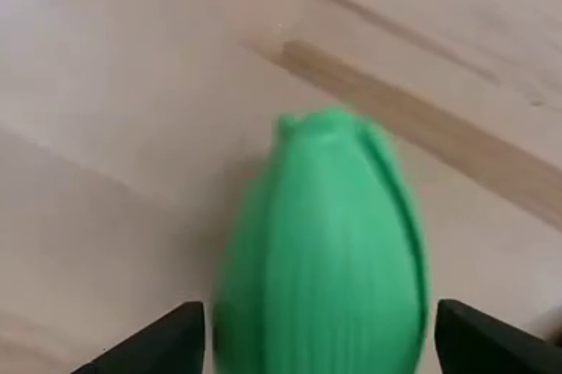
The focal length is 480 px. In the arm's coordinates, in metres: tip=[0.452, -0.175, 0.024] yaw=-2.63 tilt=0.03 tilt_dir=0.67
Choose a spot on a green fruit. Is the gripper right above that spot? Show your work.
Green fruit: pixel (319, 297)
Going straight down, the gripper lands at: (326, 320)
Error right in the image ≈ -0.003 m
Error up in the image ≈ 0.013 m
Image right, in the arm's axes = (cos(yaw), sin(yaw)) = (cos(-2.63), sin(-2.63)) = (-0.872, -0.490)
Image up, in the arm's axes = (-sin(yaw), cos(yaw)) = (0.490, -0.872)
Move = error right × image right + error up × image up = -0.003 × (-0.872, -0.490) + 0.013 × (0.490, -0.872) = (0.009, -0.010) m
Target = tip + move = (0.452, -0.175) + (0.009, -0.010) = (0.461, -0.185) m
Distance to move = √(0.009² + (-0.010)²) = 0.013 m
Lined up (within 0.02 m)? 0.013 < 0.02, so yes
